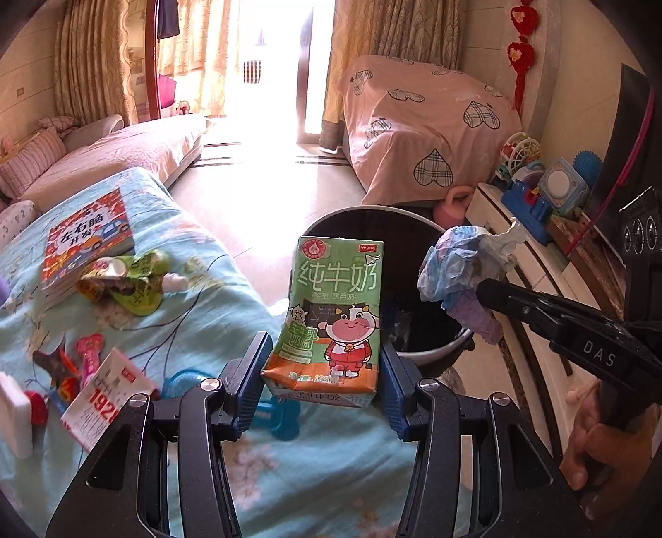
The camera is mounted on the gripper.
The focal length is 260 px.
Determine the physical width of the green milk carton. Tell me briefly.
Answer:
It's about 1.6 in across.
please estimate depth for the green milk carton
Tell me briefly.
Answer:
It's 4.3 in away.
